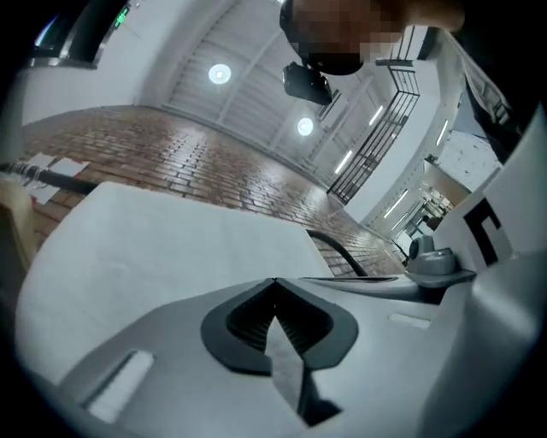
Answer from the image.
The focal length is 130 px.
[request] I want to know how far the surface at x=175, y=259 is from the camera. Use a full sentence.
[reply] Looking through the camera, the surface at x=175, y=259 is about 11.8 cm away.
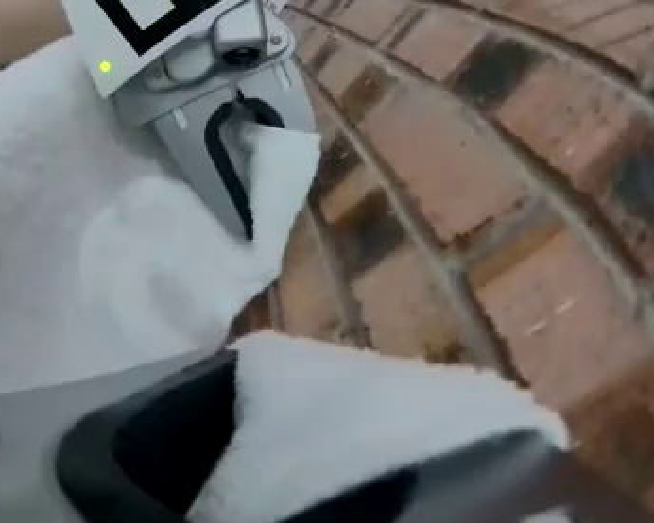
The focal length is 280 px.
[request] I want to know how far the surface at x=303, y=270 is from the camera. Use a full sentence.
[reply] Looking through the camera, the surface at x=303, y=270 is about 20.6 cm away.
